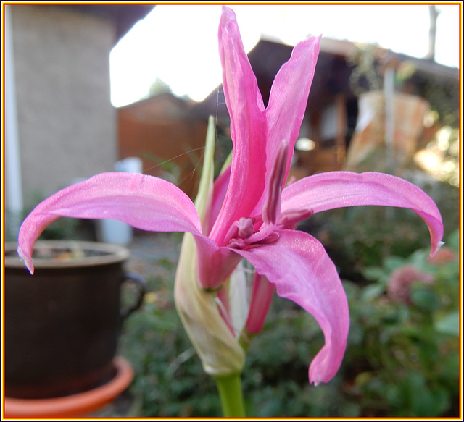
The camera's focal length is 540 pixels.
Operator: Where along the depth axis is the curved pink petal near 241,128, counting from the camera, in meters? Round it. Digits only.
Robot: 0.10
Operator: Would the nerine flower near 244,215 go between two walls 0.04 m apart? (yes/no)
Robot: no
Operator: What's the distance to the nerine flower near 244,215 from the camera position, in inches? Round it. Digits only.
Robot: 4
